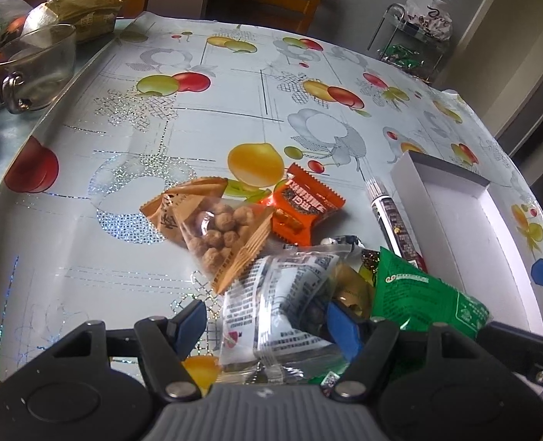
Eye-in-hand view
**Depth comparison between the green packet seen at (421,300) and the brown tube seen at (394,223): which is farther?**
the brown tube

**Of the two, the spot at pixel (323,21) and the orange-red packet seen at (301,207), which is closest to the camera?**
the orange-red packet seen at (301,207)

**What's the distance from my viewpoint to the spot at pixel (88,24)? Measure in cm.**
30.5 centimetres

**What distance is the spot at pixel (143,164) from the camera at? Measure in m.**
0.225 metres

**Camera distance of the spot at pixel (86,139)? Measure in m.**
0.220 metres

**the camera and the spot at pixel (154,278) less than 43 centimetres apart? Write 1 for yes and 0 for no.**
1

